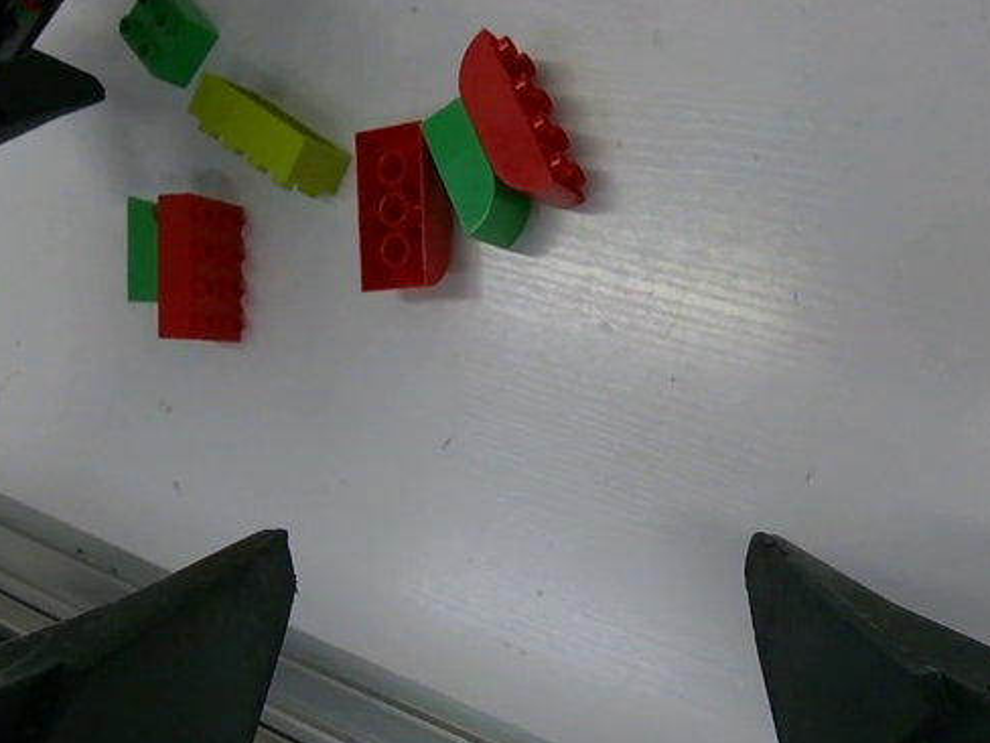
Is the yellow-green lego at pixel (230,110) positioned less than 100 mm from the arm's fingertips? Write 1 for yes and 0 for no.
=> 0
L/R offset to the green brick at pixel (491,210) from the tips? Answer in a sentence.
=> The left/right displacement of the green brick at pixel (491,210) relative to the tool tip is 1.5 cm left.
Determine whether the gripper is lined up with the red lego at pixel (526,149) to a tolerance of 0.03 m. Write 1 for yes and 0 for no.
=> 1
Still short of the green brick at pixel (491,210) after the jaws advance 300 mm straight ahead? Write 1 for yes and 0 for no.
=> 0
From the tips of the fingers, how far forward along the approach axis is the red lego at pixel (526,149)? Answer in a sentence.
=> The forward distance from the fingertips along the tool axis to the red lego at pixel (526,149) is 17.8 cm.
